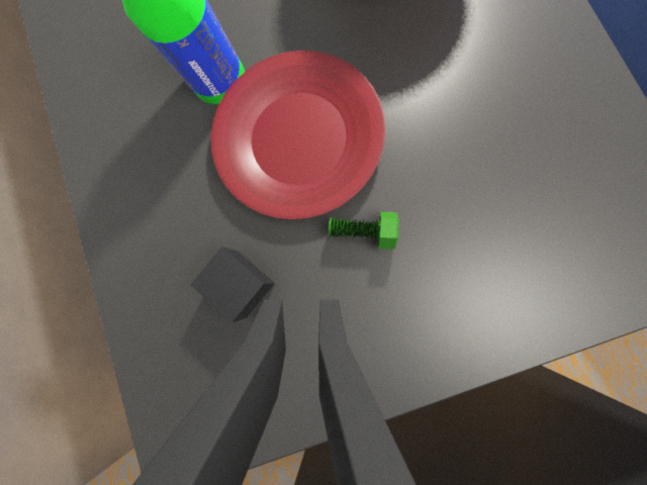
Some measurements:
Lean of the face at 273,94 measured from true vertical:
67°
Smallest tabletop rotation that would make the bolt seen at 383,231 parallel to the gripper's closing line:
4°
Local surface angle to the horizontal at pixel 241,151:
23°
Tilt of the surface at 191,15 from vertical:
0°
